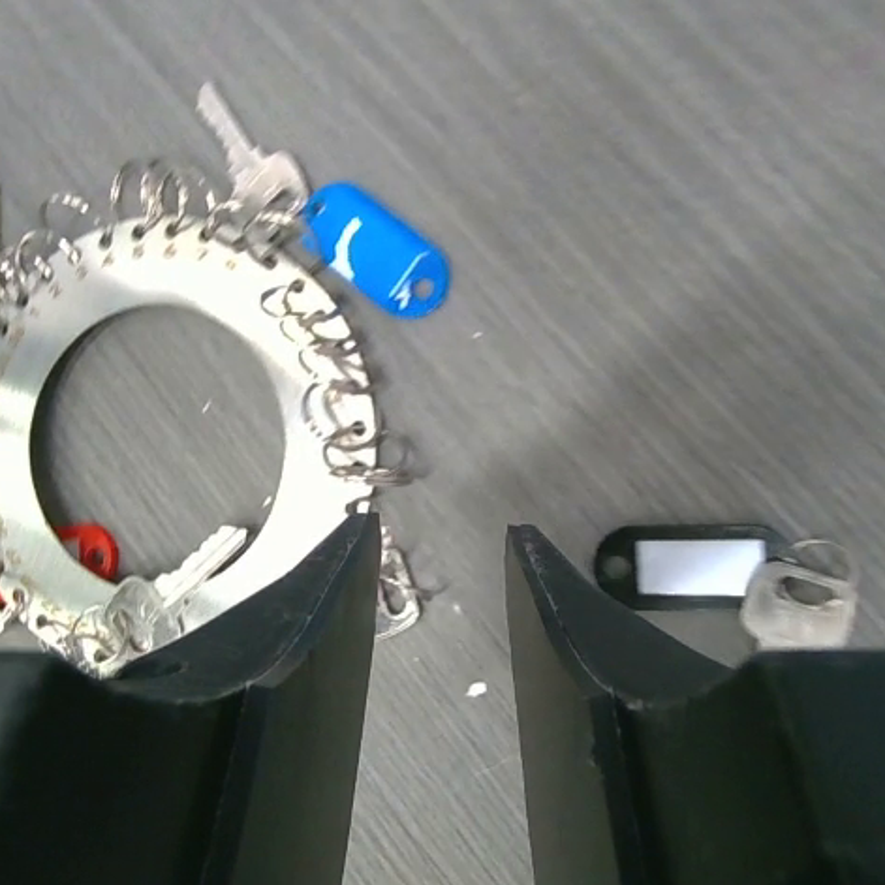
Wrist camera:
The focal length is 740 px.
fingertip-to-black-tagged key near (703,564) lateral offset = Right: 7 centimeters
